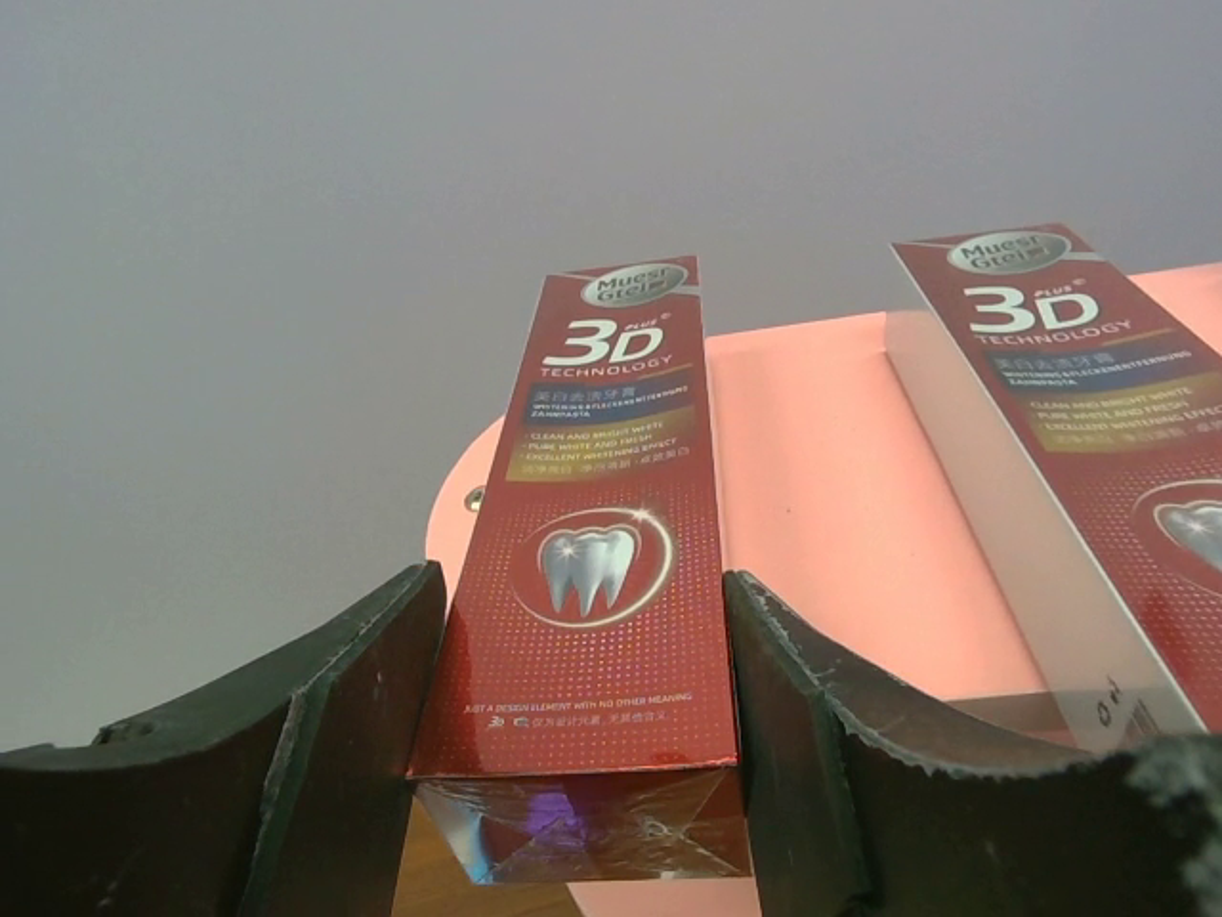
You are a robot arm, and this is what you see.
The true width of the red rectangular cardboard toothpaste carton at pixel column 575, row 759 is 2 inches.
